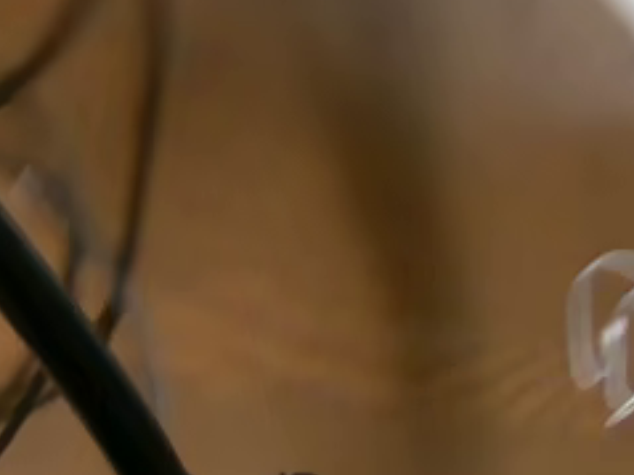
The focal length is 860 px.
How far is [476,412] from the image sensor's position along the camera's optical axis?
1.893ft

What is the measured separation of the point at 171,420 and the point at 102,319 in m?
0.06

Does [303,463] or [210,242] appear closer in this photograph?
[210,242]

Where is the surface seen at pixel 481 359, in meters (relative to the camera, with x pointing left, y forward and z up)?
(-0.105, 0.576, -0.079)

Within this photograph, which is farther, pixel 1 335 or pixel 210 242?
pixel 210 242

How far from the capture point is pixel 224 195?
0.38 meters

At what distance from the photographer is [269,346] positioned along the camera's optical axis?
1.339 feet

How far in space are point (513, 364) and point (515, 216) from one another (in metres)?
0.10

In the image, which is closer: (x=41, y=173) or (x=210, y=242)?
(x=41, y=173)

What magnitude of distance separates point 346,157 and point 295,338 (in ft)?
0.32

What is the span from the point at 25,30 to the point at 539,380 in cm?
48.0

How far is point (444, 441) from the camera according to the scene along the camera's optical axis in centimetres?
54.5

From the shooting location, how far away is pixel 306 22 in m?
0.41

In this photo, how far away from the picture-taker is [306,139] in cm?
42.1

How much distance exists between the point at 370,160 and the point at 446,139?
8.0cm

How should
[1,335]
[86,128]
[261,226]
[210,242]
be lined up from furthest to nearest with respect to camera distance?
[261,226], [210,242], [86,128], [1,335]

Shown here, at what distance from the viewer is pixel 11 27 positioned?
0.951ft

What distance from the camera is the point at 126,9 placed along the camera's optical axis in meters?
0.33

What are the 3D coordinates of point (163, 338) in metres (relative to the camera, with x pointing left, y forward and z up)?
(0.065, 0.355, -0.042)

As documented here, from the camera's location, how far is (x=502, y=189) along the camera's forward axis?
1.915 ft

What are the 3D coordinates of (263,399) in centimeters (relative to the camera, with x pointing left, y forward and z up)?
(2.6, 40.9, -7.6)

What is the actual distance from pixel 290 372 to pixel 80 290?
0.442 ft

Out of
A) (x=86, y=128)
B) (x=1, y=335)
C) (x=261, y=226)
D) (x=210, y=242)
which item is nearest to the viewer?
(x=1, y=335)
